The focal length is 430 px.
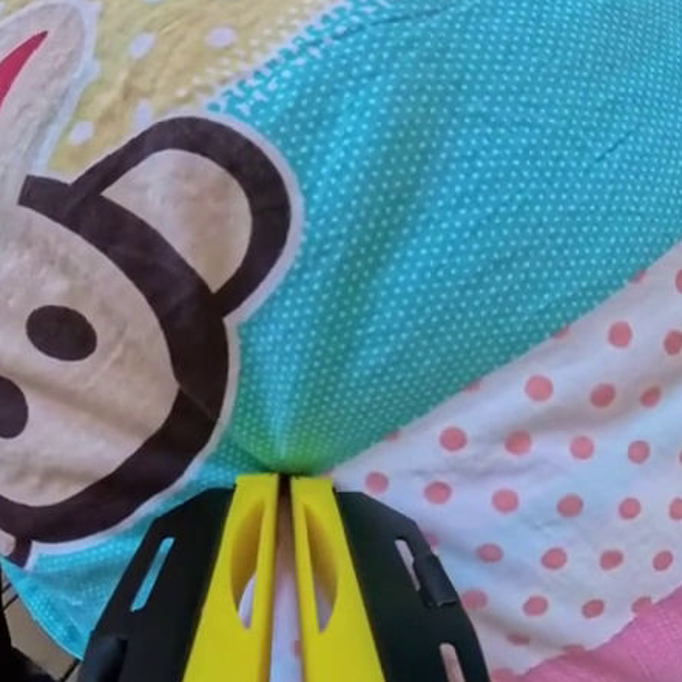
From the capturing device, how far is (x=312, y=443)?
0.628 ft

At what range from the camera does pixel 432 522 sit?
7.25 inches

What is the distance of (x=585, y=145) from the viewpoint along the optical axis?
0.513 feet

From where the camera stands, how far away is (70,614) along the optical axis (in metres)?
0.189
